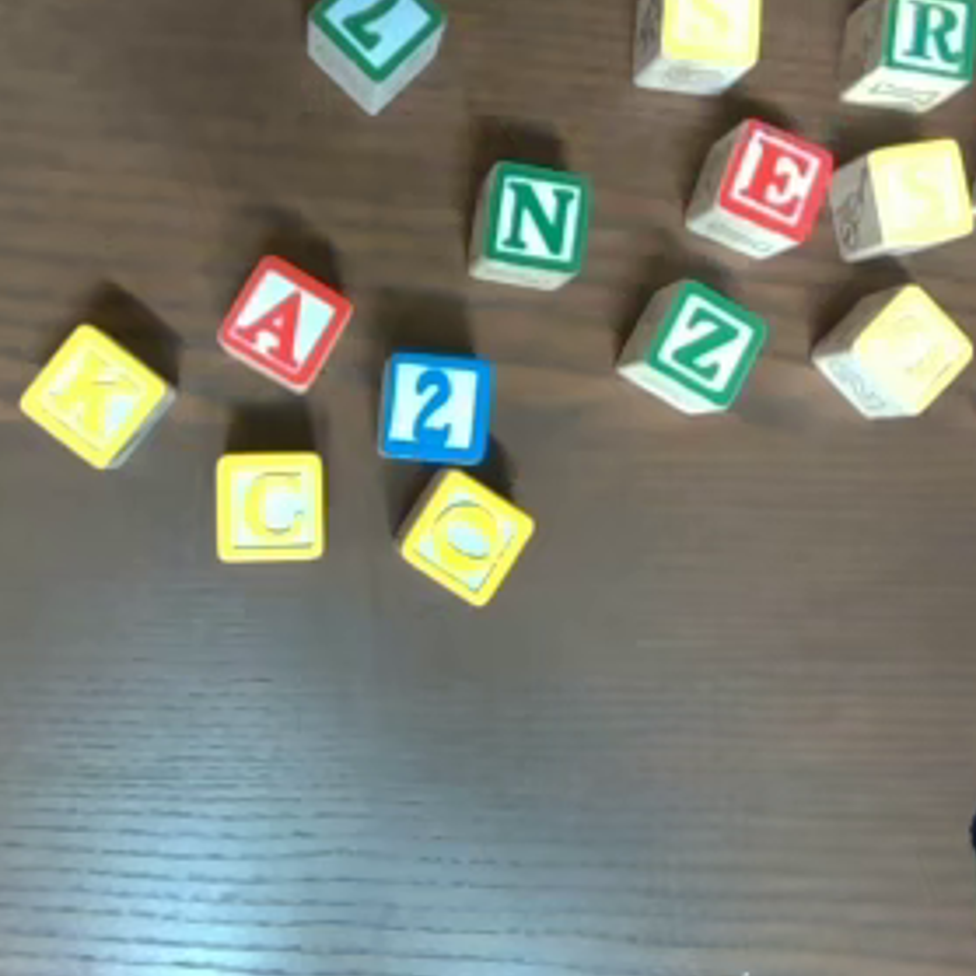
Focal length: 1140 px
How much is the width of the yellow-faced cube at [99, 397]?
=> 3.3 centimetres
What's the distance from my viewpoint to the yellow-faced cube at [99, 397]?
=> 31.8 centimetres
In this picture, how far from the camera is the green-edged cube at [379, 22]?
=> 33.2 centimetres
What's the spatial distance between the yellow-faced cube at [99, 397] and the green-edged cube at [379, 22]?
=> 13.5 centimetres
